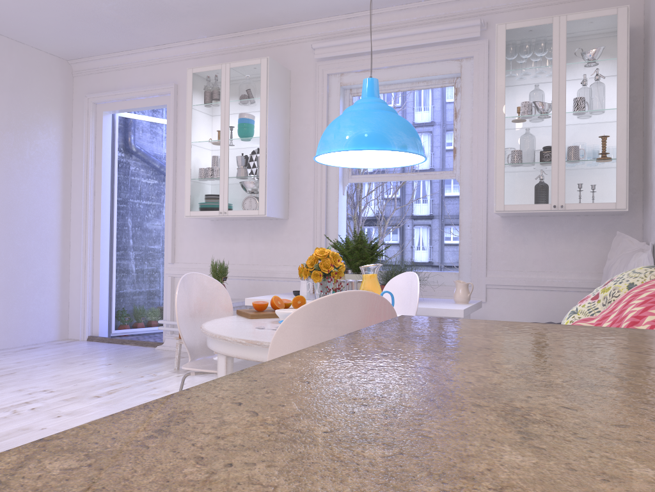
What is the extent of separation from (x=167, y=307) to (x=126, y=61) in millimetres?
2523

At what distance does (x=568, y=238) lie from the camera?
161 inches

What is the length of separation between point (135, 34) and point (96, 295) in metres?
2.64

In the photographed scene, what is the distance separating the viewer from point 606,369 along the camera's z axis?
1.66ft

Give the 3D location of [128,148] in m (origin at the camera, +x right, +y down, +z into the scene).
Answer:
(-2.18, -1.06, 6.21)

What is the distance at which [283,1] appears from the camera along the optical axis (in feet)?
14.8

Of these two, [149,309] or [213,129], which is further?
[149,309]

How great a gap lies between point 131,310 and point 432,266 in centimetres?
397

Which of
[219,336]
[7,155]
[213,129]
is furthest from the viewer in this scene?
[7,155]

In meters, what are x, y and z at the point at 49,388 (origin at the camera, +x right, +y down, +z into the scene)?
(-1.89, 0.97, 3.85)

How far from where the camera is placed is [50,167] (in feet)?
19.0

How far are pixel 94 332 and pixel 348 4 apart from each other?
4.09m

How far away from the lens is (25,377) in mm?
4186

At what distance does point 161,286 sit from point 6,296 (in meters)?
1.60

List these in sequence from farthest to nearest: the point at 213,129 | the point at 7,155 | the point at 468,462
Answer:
the point at 7,155, the point at 213,129, the point at 468,462

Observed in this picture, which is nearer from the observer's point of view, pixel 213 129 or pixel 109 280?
pixel 213 129

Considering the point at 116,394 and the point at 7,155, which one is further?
the point at 7,155

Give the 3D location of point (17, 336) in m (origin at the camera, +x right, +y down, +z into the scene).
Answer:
(-2.98, 0.86, 5.46)

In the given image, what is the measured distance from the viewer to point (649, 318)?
1.52 meters

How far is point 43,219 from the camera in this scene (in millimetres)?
5715

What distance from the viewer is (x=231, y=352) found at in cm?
211

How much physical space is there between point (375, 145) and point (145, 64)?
3918 mm

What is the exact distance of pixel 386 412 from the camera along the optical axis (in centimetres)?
36
